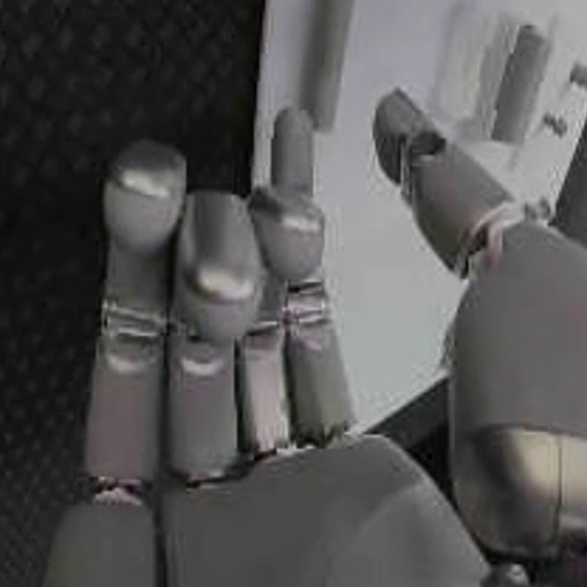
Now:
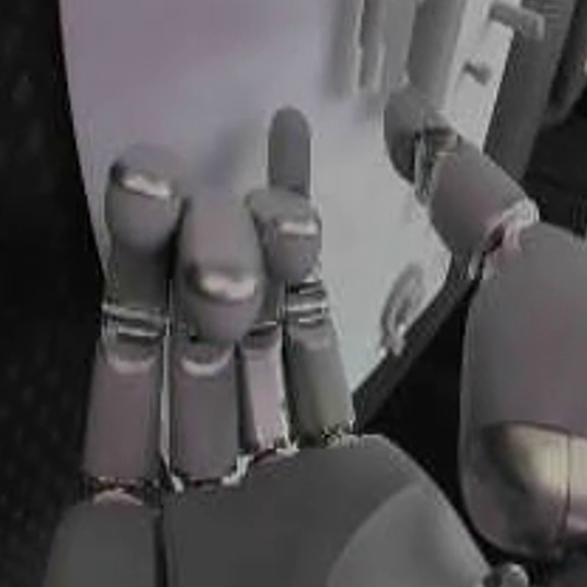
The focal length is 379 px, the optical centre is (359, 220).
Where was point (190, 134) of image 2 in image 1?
[333, 105]
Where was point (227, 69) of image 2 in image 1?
[366, 66]
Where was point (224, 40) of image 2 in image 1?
[367, 45]
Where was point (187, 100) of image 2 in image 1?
[336, 79]
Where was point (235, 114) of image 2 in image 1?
[366, 102]
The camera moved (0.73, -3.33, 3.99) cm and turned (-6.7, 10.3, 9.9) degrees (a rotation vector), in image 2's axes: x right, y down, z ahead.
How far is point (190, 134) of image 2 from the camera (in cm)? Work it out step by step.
Match in image 1: (333, 105)
Lens distortion: too large to triangulate
Depth: about 12.3 cm
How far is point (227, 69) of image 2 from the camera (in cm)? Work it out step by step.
Match in image 1: (366, 66)
Lens distortion: too large to triangulate
Depth: about 12.5 cm
